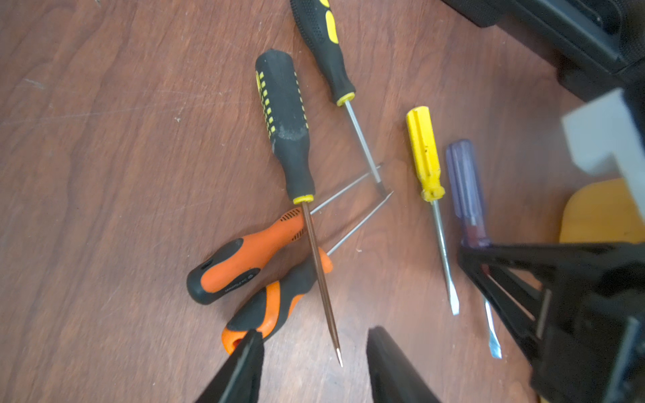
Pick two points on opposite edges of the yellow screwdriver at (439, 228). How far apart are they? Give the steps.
Actual span ≈ 16.0 cm
Edge pixels: (416, 108), (457, 314)
Apparent span = √((457 − 416)² + (314 − 108)²) = 210 px
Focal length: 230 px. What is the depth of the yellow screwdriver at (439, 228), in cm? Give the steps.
Depth = focal length × actual span ÷ apparent span = 230 × 16.0 ÷ 210 = 17.5 cm
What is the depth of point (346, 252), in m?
0.170
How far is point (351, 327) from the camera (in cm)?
16.8
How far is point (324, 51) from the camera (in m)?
0.157
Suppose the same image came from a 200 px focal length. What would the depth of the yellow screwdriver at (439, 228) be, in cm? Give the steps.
Depth = focal length × actual span ÷ apparent span = 200 × 16.0 ÷ 210 = 15.2 cm
